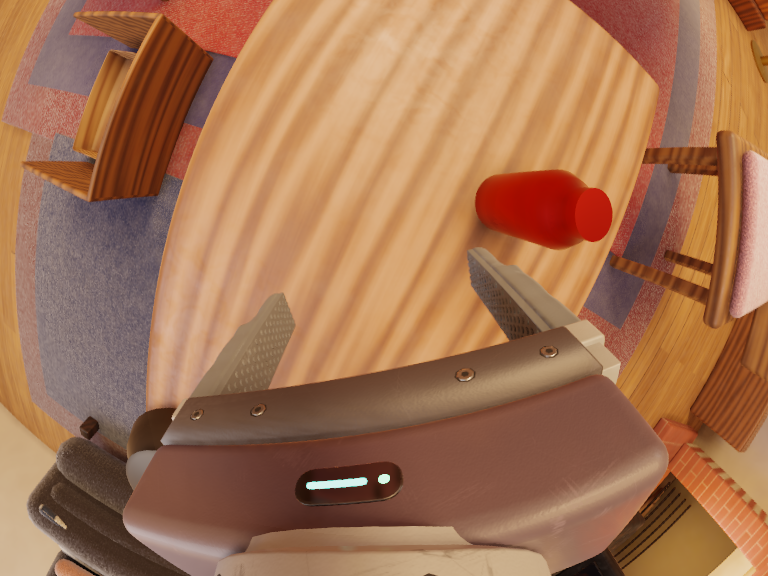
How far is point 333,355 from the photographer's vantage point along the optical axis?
1.369 feet

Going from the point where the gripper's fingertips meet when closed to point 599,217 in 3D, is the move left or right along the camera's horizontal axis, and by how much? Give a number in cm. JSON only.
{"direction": "right", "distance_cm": 17.7}

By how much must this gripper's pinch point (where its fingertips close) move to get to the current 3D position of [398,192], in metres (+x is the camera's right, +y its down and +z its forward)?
(0.021, -0.114, 0.178)

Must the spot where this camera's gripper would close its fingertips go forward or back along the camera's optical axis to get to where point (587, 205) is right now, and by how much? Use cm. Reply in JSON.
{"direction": "forward", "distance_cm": 2.0}

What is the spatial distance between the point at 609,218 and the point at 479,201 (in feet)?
0.564

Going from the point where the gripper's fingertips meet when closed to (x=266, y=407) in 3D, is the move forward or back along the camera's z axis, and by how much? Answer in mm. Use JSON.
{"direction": "back", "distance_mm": 115}

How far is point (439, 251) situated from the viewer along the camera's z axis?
38.9 centimetres

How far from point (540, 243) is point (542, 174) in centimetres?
6.3

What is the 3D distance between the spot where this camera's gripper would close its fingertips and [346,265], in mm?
204

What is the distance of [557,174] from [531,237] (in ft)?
0.211

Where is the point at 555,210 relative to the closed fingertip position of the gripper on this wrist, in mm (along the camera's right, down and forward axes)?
(145, -64, 42)

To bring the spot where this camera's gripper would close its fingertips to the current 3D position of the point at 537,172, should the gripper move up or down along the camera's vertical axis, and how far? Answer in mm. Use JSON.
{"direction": "up", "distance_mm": 109}

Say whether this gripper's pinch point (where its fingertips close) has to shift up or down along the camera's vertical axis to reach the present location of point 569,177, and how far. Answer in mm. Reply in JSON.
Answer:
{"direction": "up", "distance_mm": 96}

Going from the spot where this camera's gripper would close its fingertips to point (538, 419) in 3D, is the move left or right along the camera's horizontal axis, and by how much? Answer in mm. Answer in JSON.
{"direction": "right", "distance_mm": 32}

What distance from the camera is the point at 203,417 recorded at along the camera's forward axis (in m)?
0.070

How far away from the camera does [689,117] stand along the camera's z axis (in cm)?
75.4

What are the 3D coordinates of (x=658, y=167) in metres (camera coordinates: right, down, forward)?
(1.037, -0.455, 0.812)

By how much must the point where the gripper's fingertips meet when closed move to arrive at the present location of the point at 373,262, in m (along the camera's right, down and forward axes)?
(-0.009, -0.032, 0.200)

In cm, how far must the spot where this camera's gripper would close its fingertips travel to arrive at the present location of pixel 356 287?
20.9

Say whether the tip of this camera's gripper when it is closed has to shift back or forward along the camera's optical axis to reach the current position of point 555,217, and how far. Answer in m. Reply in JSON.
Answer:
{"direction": "forward", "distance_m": 0.044}
